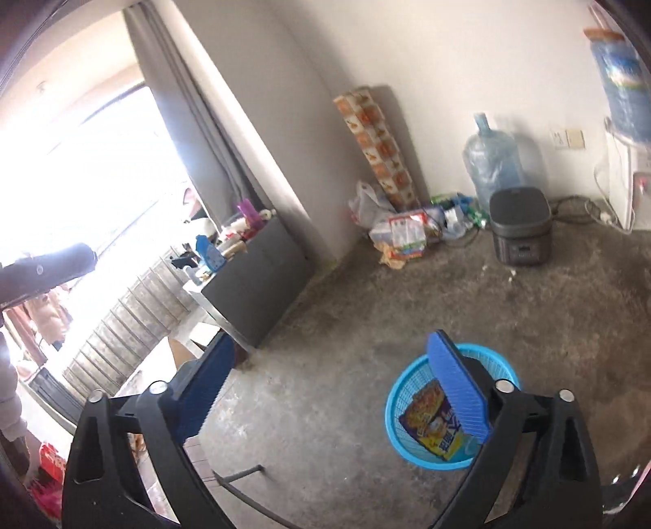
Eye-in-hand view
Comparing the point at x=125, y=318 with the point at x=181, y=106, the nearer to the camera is the point at x=181, y=106.
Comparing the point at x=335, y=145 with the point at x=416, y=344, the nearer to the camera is the point at x=416, y=344.
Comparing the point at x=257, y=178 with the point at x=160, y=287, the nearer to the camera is the point at x=257, y=178.
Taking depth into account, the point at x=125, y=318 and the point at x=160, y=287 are 0.5 meters apart.
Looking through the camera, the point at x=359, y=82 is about 1.1 meters away.
